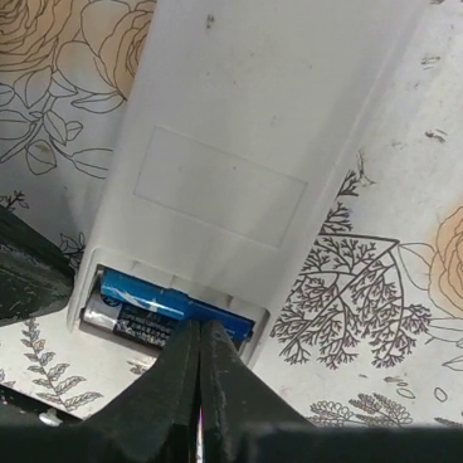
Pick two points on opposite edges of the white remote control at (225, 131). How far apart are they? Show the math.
Physical size ≈ 4.9 cm
Edges: (129, 102), (336, 164)
Size in pixels = √((336 - 129)² + (164 - 102)²) = 216 px
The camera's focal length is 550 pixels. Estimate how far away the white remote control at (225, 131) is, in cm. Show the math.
Distance = focal length × physical size / size in pixels = 550 × 4.9 / 216 = 12.5 cm
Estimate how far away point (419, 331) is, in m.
0.158
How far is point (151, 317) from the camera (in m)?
0.146
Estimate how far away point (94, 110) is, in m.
0.143
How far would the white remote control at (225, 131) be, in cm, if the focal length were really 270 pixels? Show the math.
Distance = focal length × physical size / size in pixels = 270 × 4.9 / 216 = 6.1 cm
